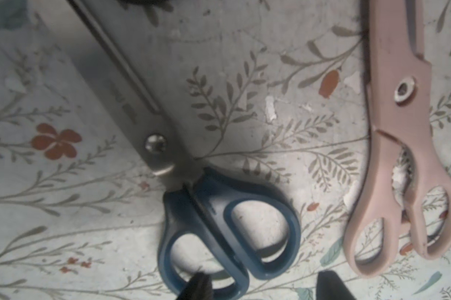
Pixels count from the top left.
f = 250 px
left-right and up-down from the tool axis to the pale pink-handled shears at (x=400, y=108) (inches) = 2 right / 2 up
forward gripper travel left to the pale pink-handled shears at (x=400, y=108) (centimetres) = 4
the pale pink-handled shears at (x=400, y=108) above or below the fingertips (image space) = above
